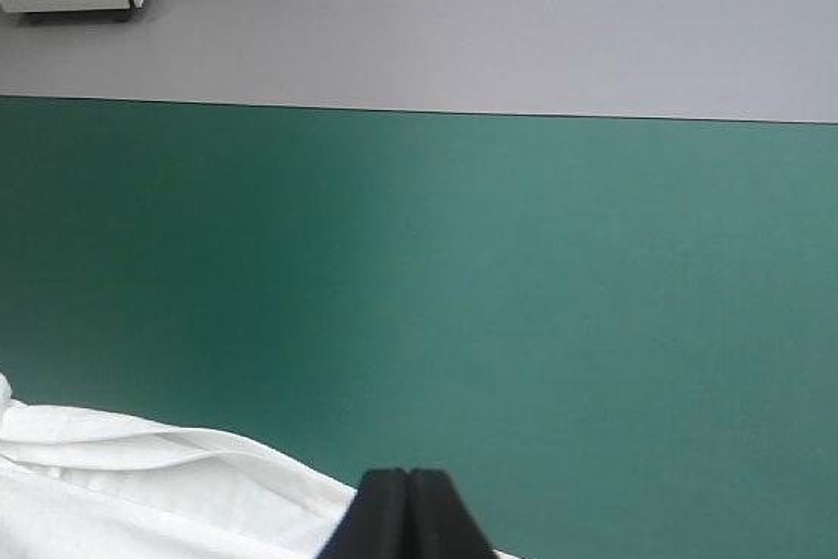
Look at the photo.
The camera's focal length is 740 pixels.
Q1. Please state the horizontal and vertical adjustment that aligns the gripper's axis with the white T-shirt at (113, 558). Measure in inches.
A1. left: 6.7 / down: 8.4

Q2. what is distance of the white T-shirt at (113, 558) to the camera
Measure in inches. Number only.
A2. 17.5

